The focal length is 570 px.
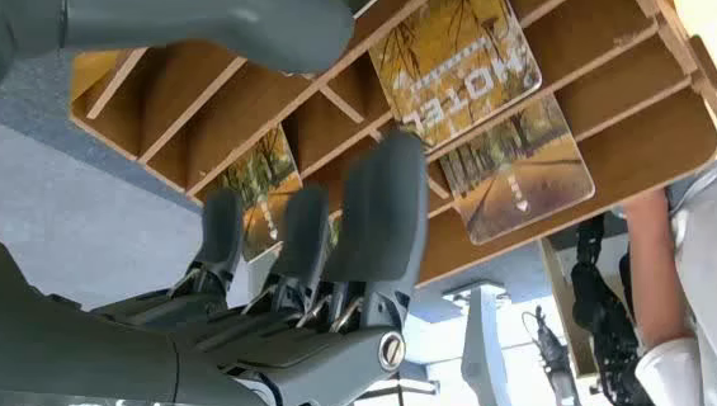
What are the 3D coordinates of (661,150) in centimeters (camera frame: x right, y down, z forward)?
(10.6, -1.8, 19.9)

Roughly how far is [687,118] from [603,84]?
0.031 m

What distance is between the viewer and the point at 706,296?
0.654 m

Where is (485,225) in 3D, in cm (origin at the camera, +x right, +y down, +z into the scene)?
(4.9, 0.9, 21.8)

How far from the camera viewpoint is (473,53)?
0.174 metres

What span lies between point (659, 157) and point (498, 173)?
0.055m

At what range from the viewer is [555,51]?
0.182 meters

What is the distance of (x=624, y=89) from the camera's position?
0.618 feet

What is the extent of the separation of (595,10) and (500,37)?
3.3cm

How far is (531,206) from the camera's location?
207 millimetres

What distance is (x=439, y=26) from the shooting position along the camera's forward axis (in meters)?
0.181

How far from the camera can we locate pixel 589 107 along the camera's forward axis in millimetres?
196

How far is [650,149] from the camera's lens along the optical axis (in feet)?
0.662

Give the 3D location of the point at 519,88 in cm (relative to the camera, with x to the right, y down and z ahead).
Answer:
(4.7, -3.3, 16.5)

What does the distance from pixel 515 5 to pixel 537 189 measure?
6.7 cm

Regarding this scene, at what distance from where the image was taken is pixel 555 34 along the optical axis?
18.3 centimetres
